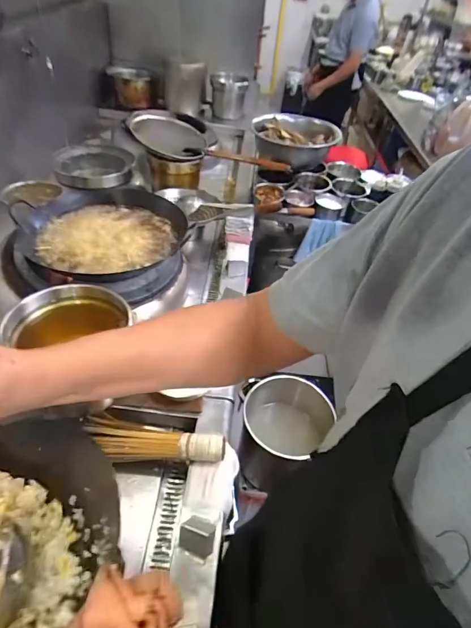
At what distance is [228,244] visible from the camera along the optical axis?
1.275 meters

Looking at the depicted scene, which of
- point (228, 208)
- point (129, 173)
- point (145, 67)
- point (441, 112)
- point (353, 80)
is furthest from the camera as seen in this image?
point (353, 80)

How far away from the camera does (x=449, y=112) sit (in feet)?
5.367

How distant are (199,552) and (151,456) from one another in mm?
191

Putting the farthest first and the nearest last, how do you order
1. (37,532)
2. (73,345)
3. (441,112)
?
(441,112) > (37,532) > (73,345)

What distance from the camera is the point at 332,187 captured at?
146.5 centimetres

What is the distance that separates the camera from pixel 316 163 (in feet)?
4.912

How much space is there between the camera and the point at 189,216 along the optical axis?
51.59 inches

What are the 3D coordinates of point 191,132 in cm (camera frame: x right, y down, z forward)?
(-17.5, -72.4, 151.6)

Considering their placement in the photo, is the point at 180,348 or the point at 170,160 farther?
the point at 170,160

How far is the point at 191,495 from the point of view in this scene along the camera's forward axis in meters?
0.715

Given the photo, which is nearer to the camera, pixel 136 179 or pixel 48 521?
pixel 48 521

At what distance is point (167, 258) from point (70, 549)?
0.696 m

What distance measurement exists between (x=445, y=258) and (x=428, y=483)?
0.130 m

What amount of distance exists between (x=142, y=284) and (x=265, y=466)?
0.655 metres

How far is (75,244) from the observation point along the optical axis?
1.006 m

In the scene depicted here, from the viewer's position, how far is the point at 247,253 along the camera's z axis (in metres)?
1.231

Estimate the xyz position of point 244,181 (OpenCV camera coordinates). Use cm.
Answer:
(3.8, -53.5, 153.2)

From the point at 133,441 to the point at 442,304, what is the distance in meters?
0.659

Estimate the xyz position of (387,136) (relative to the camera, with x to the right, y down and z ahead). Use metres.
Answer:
(0.932, -1.092, 2.329)

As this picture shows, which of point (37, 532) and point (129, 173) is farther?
point (129, 173)

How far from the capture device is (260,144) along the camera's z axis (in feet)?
4.831

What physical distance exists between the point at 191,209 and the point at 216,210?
0.090 m
